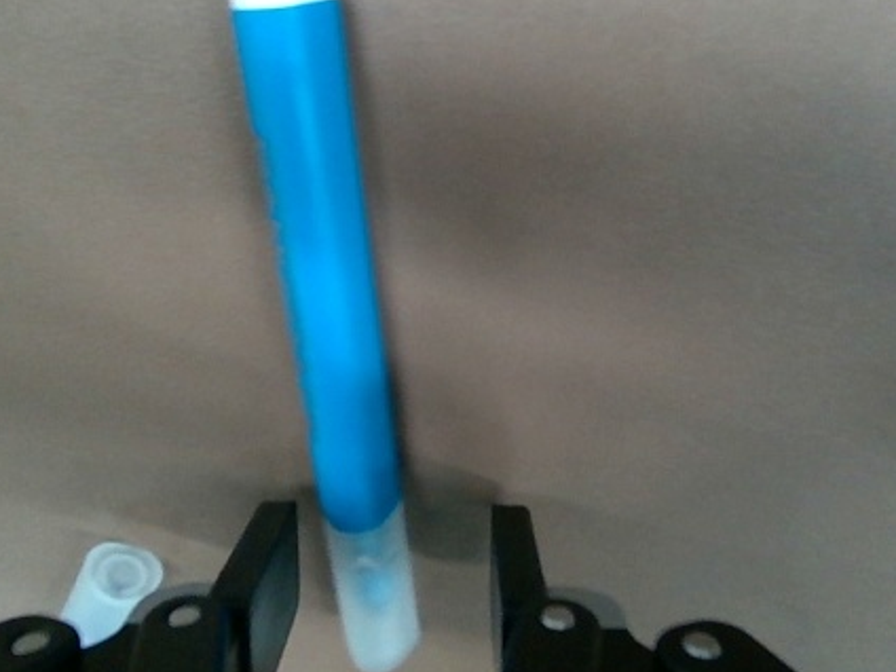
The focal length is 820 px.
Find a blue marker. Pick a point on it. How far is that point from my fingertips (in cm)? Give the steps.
Where the fingertips would meet: pixel (399, 554), depth ~ 16.4 cm
Blue marker: pixel (286, 9), depth ~ 11.2 cm
Forward = object depth - fingertip depth = 11.2 - 16.4 = -5.2 cm
Right of the fingertips ~ -1.2 cm
Down from the fingertips ~ -9.4 cm
Distance = sqrt(forward**2 + right**2 + down**2) = sqrt((-5.2)**2 + (-1.2)**2 + (-9.4)**2) = 10.8 cm
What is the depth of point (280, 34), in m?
0.113
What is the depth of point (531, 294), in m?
0.140
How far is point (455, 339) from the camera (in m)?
0.144
